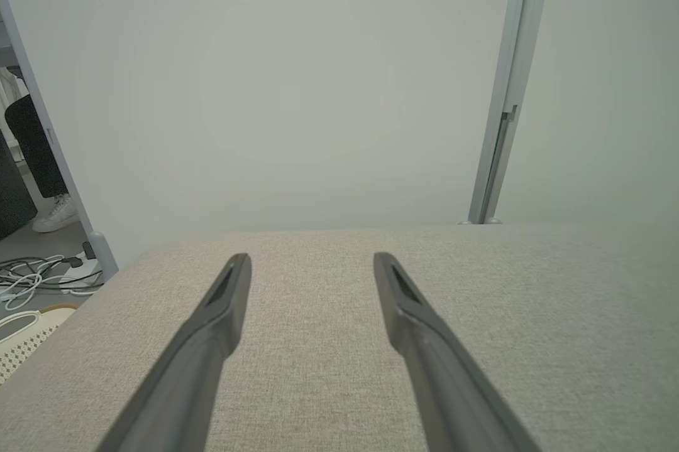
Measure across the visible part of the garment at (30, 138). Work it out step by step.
Physical size ≈ 39.0 cm
Edges: (15, 101), (54, 196)
Size in the image = √((54 − 15)² + (196 − 101)²) = 103 px
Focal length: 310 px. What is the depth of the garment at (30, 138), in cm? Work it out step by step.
Distance = focal length × physical size / size in the image = 310 × 39.0 / 103 = 117.4 cm
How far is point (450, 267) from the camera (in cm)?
34.7
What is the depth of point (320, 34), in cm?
58.9
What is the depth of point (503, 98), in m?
0.64
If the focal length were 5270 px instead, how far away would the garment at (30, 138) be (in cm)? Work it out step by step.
Distance = focal length × physical size / size in the image = 5270 × 39.0 / 103 = 1995.4 cm
